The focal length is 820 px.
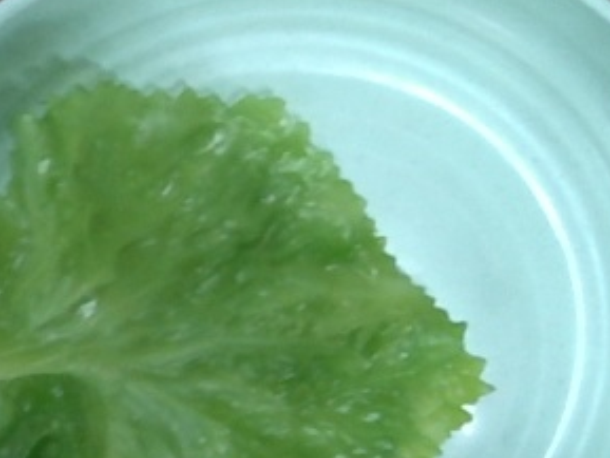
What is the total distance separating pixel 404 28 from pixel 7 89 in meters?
0.079

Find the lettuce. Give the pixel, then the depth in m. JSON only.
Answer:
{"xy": [150, 380], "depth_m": 0.139}

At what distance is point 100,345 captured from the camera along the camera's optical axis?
5.31 inches

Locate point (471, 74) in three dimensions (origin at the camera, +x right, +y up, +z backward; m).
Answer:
(0.034, 0.032, -0.172)

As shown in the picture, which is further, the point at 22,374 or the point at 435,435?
the point at 435,435

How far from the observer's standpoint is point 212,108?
0.486 ft

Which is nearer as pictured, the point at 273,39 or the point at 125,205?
the point at 125,205

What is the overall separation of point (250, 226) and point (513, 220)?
69mm

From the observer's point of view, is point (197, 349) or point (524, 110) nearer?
point (197, 349)

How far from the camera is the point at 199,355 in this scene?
14.0 centimetres

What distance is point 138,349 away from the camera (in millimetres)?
137

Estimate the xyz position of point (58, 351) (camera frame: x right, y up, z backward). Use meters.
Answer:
(-0.041, -0.020, -0.132)

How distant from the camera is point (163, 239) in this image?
14.0 centimetres

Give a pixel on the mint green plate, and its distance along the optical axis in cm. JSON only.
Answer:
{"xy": [592, 191], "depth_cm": 18.2}

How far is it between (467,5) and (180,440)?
98 millimetres

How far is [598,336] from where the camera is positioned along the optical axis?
194 millimetres

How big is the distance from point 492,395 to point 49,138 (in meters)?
0.118

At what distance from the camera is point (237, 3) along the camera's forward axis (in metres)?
0.158

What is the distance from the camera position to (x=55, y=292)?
13.3 centimetres
